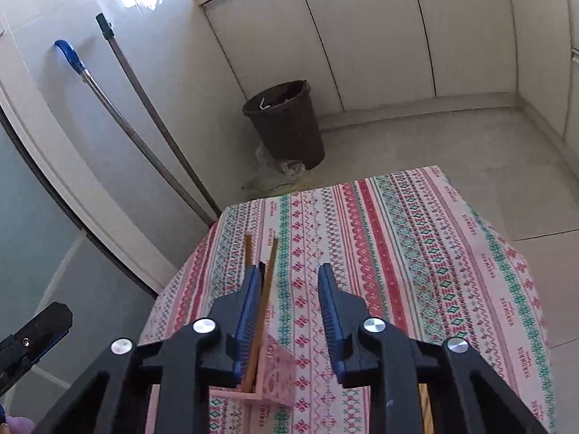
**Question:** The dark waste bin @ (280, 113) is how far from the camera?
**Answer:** roughly 34.3 inches

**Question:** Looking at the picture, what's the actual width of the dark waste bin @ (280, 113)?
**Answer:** roughly 8.4 inches

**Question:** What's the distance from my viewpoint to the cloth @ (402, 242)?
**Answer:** roughly 14.4 inches

